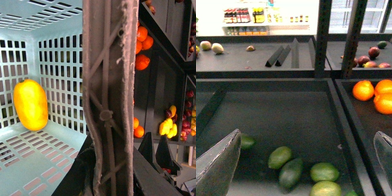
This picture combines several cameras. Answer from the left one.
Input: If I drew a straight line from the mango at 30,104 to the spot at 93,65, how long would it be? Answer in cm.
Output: 26.0 cm
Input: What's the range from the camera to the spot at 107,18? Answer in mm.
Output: 65 mm
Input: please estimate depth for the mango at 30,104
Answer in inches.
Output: 11.6 in
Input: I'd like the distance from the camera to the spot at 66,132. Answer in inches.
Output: 12.9 in
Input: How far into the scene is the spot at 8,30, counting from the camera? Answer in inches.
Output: 11.1 in
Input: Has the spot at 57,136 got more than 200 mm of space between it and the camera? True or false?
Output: True
